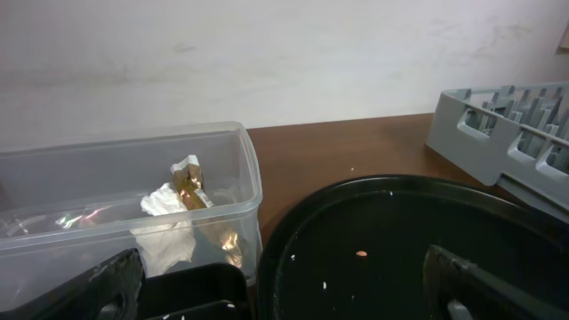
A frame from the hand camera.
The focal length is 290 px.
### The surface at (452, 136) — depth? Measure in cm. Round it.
50 centimetres

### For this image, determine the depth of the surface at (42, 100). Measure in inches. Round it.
21 inches

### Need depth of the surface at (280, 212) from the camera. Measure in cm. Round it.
39 centimetres

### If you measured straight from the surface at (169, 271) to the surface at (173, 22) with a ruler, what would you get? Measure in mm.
440 millimetres

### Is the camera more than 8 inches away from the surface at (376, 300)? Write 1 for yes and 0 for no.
1

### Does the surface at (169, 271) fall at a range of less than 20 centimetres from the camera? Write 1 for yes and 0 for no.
0

